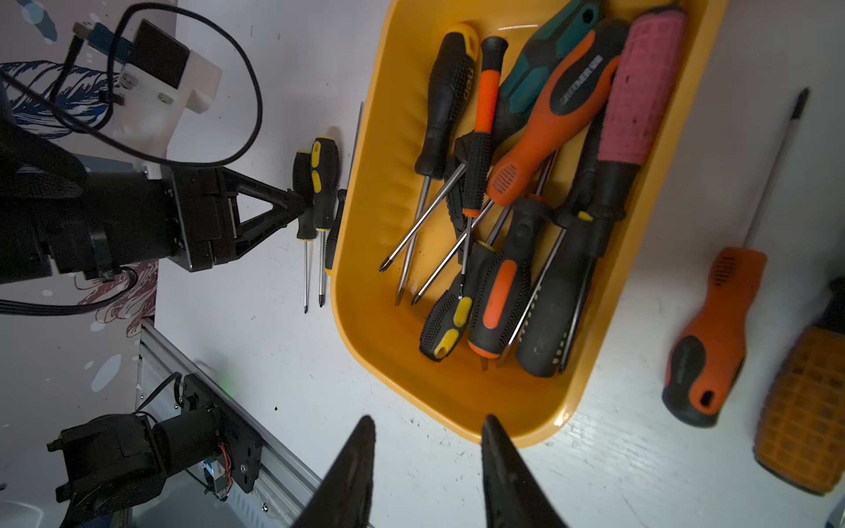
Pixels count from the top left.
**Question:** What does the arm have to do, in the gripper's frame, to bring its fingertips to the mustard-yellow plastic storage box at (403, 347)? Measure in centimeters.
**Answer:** 1.5 left, then 5.8 down, then 10.1 forward

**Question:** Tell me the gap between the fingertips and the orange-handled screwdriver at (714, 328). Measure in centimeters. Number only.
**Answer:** 14.8

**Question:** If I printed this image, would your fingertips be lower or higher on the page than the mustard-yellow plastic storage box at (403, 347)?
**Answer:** lower

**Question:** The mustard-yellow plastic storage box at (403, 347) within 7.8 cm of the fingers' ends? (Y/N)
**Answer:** N

